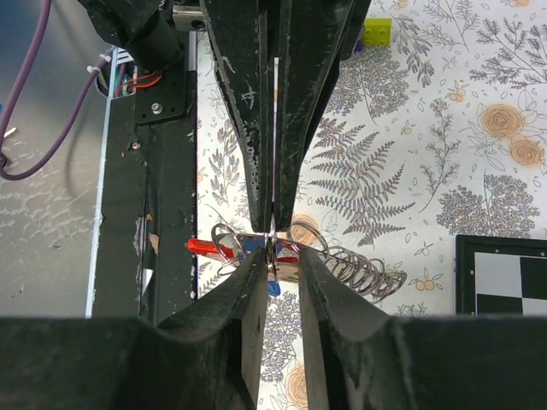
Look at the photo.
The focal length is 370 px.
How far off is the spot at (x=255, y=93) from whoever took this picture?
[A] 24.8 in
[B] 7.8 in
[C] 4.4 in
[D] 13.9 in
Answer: C
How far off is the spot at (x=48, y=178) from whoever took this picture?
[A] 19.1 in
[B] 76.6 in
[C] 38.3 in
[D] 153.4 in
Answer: A
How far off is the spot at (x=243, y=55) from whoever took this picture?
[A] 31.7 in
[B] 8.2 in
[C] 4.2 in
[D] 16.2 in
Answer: C
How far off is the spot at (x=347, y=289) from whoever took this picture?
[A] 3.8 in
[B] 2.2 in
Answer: A
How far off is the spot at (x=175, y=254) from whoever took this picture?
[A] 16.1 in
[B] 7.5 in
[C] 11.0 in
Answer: A
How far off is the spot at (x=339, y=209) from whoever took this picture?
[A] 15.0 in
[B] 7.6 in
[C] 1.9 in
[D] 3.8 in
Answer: A
